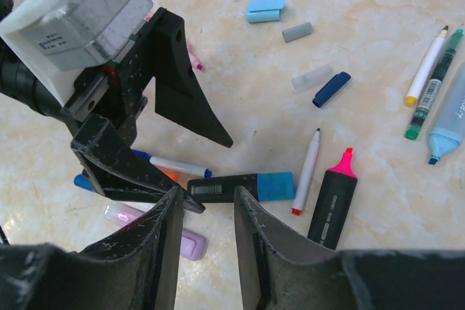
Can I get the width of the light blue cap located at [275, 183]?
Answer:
3.2 centimeters
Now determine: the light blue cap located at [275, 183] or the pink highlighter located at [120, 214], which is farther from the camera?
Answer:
the pink highlighter
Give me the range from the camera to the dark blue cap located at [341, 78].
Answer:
27.8 centimeters
